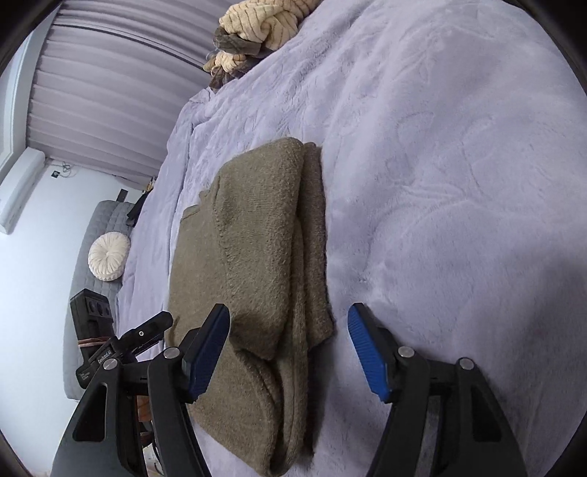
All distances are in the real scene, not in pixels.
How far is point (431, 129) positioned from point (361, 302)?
0.093 meters

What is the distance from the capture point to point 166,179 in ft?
2.685

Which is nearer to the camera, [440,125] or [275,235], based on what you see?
[440,125]

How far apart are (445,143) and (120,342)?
0.912ft

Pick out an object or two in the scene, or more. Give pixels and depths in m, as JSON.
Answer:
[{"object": "blanket", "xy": [459, 184], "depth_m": 0.072}, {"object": "round cream cushion", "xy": [109, 257], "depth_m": 1.184}]

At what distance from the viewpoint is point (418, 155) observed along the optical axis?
0.285ft

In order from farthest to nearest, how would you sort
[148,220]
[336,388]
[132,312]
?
[148,220], [132,312], [336,388]

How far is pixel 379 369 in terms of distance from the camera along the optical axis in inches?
2.62

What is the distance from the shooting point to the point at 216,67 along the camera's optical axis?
0.635 metres

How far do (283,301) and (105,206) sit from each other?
2.129 m

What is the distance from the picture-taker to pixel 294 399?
0.343 ft

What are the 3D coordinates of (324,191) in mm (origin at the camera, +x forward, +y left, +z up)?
(145, -24, 40)

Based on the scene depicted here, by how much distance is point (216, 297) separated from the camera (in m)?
0.169

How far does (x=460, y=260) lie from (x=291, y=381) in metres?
0.102

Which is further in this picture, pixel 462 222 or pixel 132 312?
pixel 132 312

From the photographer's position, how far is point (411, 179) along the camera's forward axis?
0.091m

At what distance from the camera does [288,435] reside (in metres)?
0.099

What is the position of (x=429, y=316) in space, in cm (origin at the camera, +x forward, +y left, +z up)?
(7.5, -5.7, -2.6)
